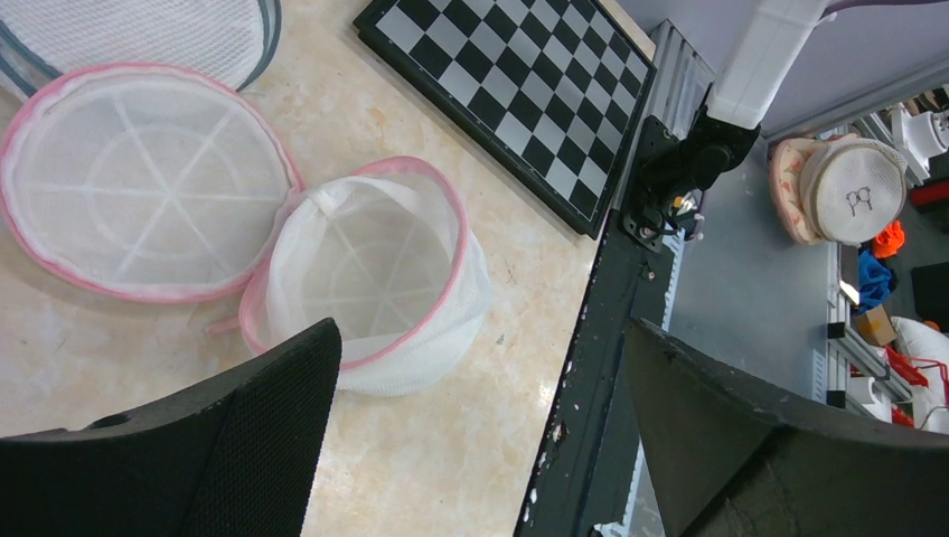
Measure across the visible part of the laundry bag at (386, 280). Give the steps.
Physical size ≈ 16.6 cm
Endpoints: (282, 226), (478, 329)
Apparent size = √((478 − 282)² + (329 − 226)²) = 221 px
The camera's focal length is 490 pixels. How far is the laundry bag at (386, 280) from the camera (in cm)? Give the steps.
Distance = focal length × physical size ÷ apparent size = 490 × 16.6 ÷ 221 = 36.8 cm
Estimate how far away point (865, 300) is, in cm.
213.5
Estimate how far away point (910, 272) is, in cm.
360.9
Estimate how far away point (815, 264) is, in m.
0.85
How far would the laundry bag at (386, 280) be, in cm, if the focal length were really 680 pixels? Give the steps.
Distance = focal length × physical size ÷ apparent size = 680 × 16.6 ÷ 221 = 51.1 cm
